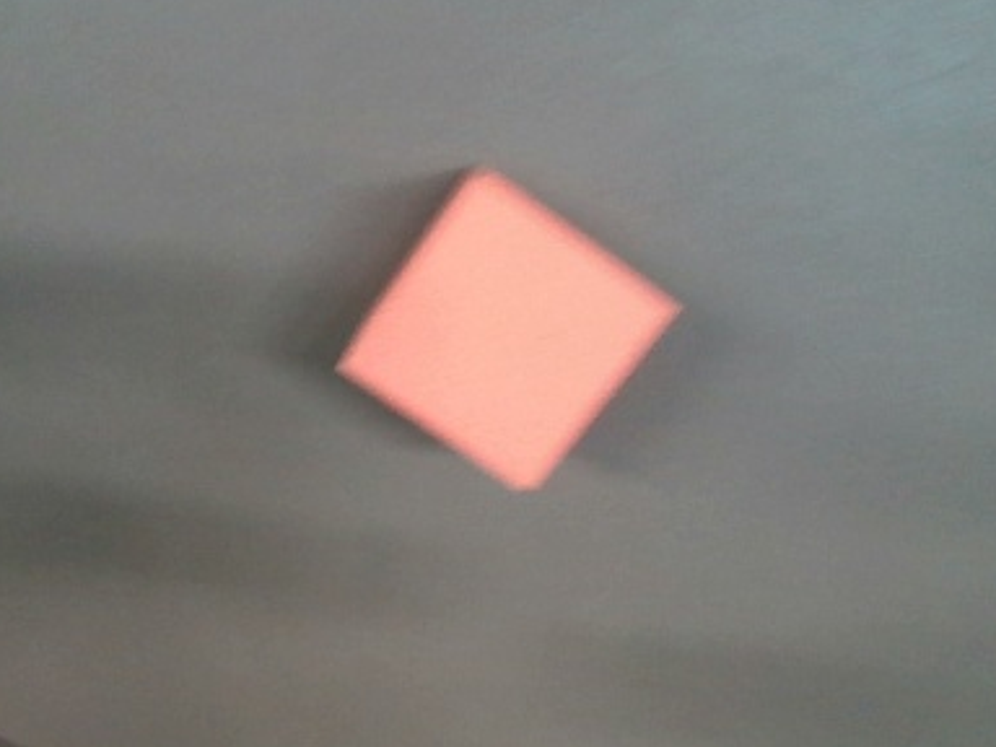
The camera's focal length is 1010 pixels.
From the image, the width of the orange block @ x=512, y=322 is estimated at 0.06 m.
